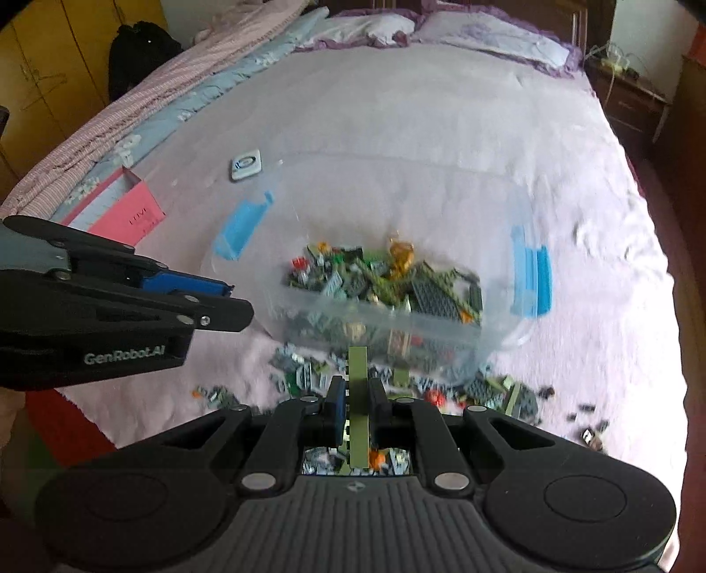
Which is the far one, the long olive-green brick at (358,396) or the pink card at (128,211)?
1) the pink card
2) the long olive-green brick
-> 1
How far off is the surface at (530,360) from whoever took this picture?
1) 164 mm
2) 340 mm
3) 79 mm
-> 2
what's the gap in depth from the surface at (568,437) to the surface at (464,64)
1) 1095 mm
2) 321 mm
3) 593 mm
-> 3
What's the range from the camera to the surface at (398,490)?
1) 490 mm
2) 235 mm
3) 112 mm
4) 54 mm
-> 4
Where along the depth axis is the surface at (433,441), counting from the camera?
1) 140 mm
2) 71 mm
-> 2
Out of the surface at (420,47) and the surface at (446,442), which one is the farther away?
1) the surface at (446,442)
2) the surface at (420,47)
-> 2
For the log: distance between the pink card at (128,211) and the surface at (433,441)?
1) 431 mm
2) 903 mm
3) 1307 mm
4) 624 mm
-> 4
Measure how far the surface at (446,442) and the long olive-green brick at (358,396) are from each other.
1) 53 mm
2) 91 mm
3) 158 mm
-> 1
